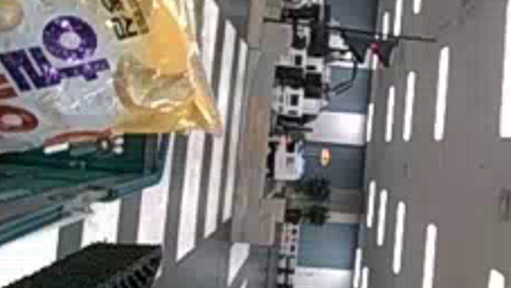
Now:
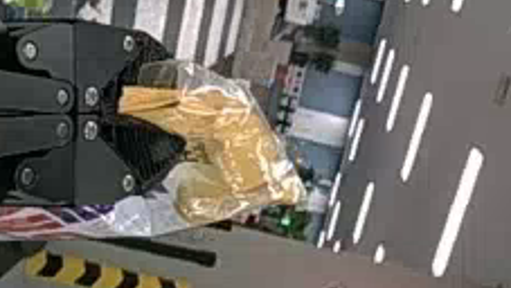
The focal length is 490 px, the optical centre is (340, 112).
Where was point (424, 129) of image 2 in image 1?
[434, 263]
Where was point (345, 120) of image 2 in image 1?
[348, 272]
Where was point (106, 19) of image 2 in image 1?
[117, 196]
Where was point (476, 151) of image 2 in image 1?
[495, 274]
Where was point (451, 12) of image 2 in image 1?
[434, 141]
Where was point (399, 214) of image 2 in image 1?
out of view
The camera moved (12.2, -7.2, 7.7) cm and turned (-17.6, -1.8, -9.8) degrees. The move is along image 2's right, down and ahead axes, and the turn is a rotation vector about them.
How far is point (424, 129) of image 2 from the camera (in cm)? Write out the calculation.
Same point in image 1: (434, 263)
Lens distortion: small
With the camera's turn undone = (434, 263) rotated by (17.6, 1.8, 9.8) degrees = (432, 123)
Disparity in x = 432 - 424 = 8 px, too small to triangulate
Depth ≈ 649.6 cm
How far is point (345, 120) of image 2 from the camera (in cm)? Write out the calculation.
Same point in image 1: (348, 272)
Lens distortion: small
With the camera's turn undone = (348, 272) rotated by (17.6, 1.8, 9.8) degrees = (349, 117)
Disparity in x = 349 - 345 = 4 px, too small to triangulate
Depth ≈ 1273.5 cm
